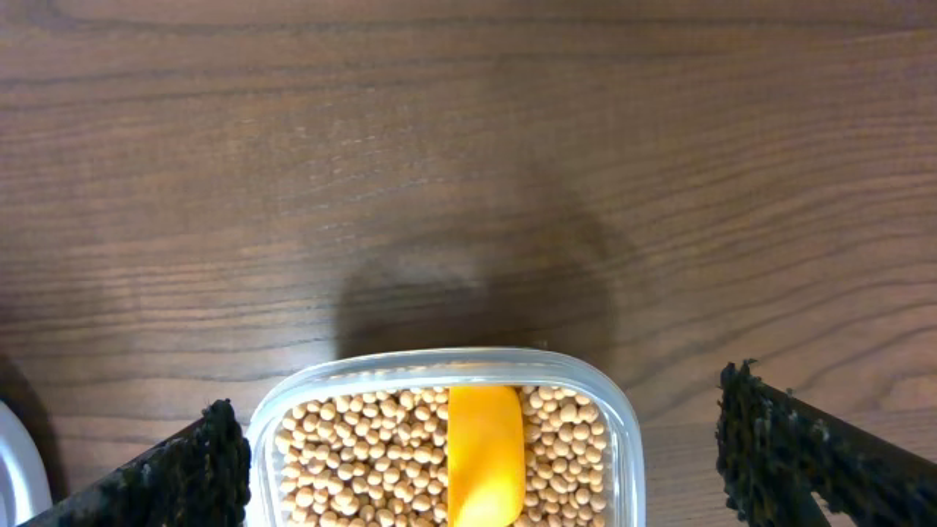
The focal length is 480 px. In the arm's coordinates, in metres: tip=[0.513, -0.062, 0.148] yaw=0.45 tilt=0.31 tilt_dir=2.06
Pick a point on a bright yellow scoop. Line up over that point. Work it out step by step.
Bright yellow scoop: at (486, 422)
Spot straight below the gripper: (469, 293)
Offset right in the image: about 0.007 m
Offset up in the image: about -0.040 m
Image right, in the arm's axes = (cos(yaw), sin(yaw)) = (cos(0.45), sin(0.45)) = (0.900, 0.435)
Image up, in the arm's axes = (-sin(yaw), cos(yaw)) = (-0.435, 0.900)
Move = offset right * image right + offset up * image up = 0.007 * (0.900, 0.435) + (-0.040) * (-0.435, 0.900) = (0.024, -0.033) m
New position = tip + move = (0.513, -0.062) + (0.024, -0.033) = (0.537, -0.095) m
Length of the move = sqrt(0.024^2 + (-0.033)^2) = 0.041 m
Already lined up (within 0.02 m)? 0.041 >= 0.02, so no
